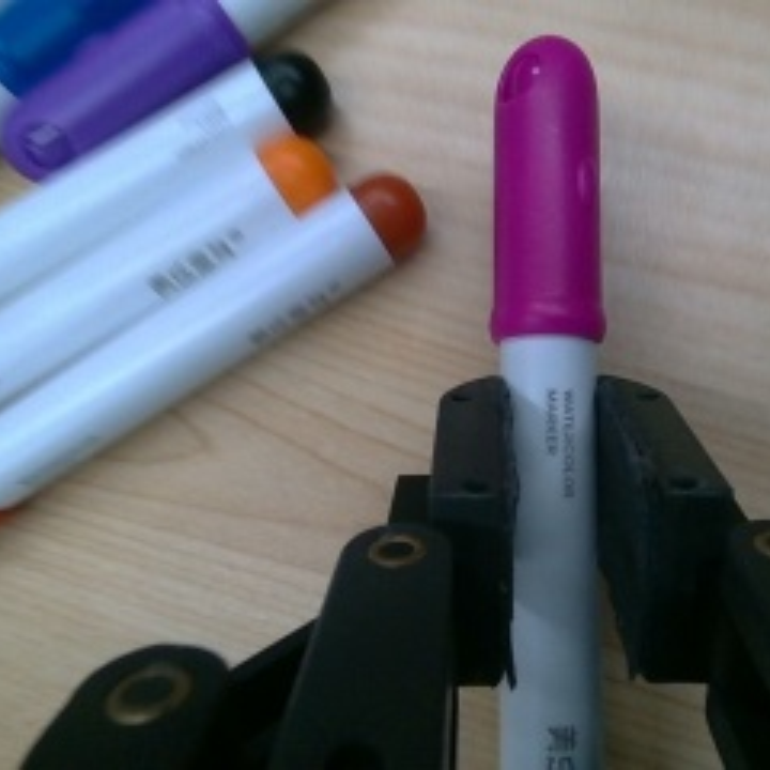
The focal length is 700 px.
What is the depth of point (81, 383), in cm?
11.6
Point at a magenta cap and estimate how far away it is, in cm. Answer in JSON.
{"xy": [543, 303], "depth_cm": 9.0}
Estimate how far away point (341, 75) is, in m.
0.136
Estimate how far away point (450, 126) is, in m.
0.133
